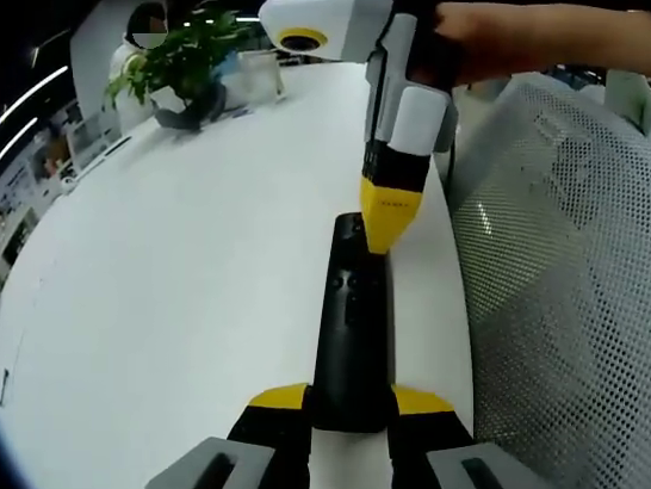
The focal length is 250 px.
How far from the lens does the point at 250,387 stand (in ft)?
0.409

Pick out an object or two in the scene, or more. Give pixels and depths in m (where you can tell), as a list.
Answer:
- white table [173, 288]: 0.179 m
- mesh chair [590, 311]
- potted plant [179, 67]

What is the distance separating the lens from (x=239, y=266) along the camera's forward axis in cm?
18.8

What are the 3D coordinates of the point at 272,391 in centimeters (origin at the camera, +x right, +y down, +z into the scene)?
(-2.4, 6.2, 9.3)

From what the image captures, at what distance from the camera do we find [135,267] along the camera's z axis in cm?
20.0

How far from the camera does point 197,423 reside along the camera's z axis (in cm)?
10.8

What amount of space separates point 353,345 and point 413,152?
9.9 centimetres

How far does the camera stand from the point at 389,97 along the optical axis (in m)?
0.090

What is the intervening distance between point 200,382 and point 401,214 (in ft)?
0.510

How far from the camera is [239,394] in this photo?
12.2 centimetres

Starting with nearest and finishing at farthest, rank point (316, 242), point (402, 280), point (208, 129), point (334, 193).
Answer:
point (402, 280) → point (316, 242) → point (334, 193) → point (208, 129)

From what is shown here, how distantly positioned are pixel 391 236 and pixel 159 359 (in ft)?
0.585

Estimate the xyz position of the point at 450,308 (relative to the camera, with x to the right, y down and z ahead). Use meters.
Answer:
(0.079, 0.041, 0.144)

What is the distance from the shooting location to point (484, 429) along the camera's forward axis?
0.091m

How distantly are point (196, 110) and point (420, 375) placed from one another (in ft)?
2.071

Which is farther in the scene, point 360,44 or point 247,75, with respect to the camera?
point 247,75

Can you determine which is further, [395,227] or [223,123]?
[223,123]

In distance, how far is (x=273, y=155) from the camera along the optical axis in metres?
0.310
